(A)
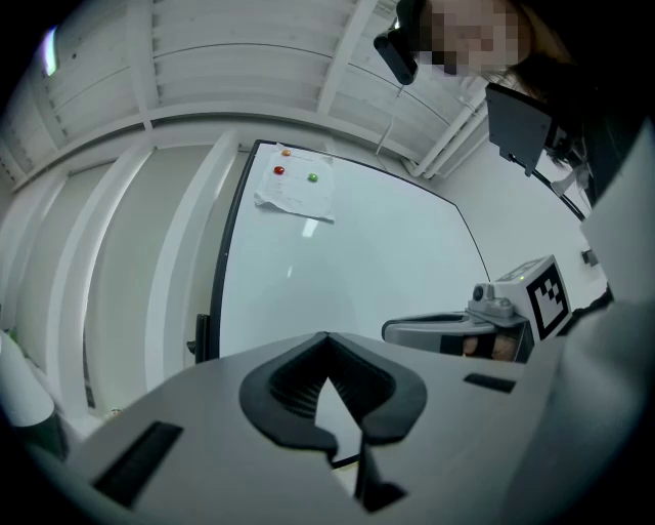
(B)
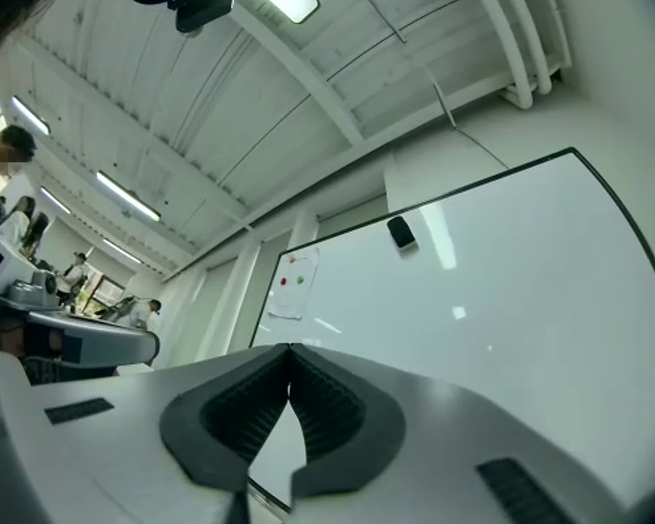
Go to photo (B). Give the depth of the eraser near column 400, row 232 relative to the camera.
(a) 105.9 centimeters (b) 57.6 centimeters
b
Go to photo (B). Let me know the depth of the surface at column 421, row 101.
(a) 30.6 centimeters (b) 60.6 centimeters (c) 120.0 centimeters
c
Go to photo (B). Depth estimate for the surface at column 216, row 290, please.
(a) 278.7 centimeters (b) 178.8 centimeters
a
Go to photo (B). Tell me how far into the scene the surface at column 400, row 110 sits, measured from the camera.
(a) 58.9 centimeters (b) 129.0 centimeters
b
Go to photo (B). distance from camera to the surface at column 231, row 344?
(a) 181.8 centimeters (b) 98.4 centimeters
a
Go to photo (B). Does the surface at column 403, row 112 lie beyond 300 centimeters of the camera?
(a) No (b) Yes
a
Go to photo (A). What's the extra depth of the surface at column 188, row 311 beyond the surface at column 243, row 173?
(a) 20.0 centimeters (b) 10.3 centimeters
a
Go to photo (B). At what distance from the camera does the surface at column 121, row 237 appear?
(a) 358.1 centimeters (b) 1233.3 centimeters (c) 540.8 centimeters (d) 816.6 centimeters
a
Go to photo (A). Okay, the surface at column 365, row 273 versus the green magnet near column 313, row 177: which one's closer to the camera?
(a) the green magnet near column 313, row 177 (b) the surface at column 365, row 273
b
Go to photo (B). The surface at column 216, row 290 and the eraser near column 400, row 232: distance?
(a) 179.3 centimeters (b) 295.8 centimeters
b
